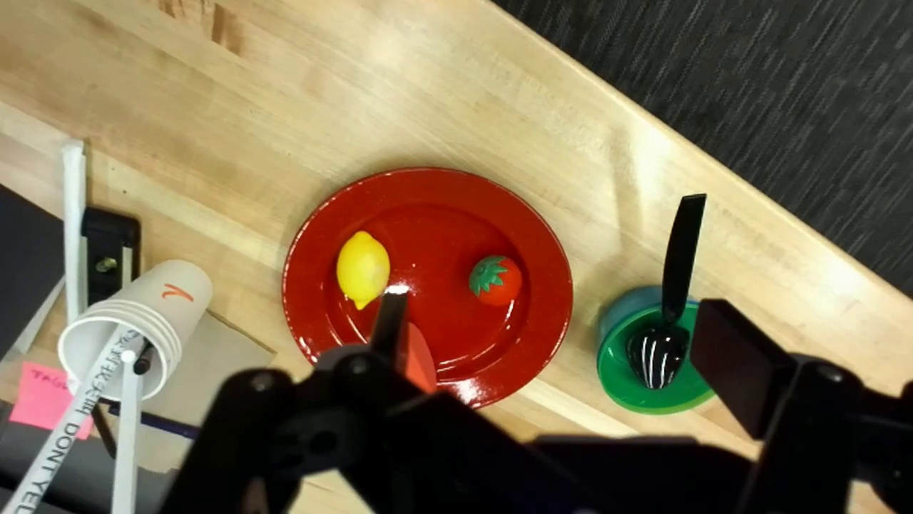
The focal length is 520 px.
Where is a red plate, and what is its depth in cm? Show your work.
Pixel: (442, 228)
Opposite edges: (293, 242), (570, 317)
Size in the image = √((570 − 293)² + (317 − 242)²) = 287 px
Physical size ≈ 25.1 cm
Distance = focal length × physical size ÷ size in the image = 520 × 25.1 ÷ 287 = 45.5 cm
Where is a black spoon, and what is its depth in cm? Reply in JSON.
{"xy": [658, 353], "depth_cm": 47.0}
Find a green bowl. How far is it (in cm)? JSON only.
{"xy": [635, 400], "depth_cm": 49.7}
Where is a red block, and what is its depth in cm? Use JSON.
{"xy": [420, 360], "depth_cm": 47.0}
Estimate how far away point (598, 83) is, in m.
0.404
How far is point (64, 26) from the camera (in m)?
0.382
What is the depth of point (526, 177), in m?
0.436
